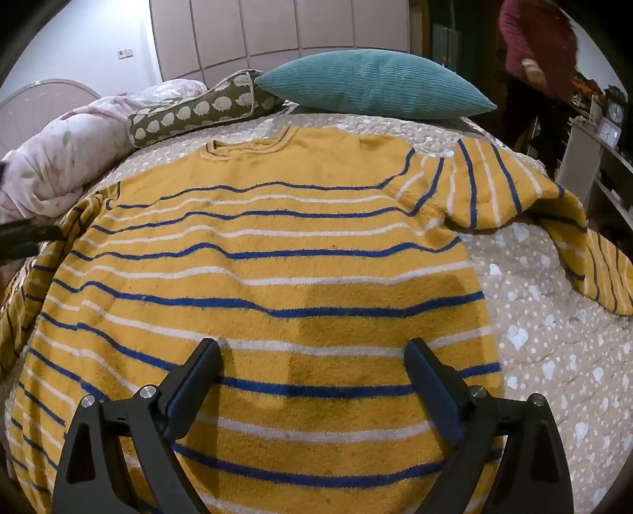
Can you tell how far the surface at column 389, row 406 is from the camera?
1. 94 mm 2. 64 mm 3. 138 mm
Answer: 1
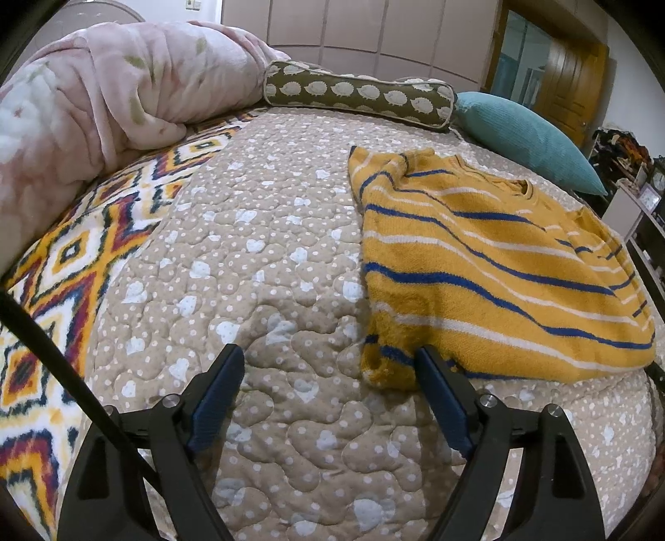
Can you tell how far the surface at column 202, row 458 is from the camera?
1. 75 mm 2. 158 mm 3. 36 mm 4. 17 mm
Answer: 1
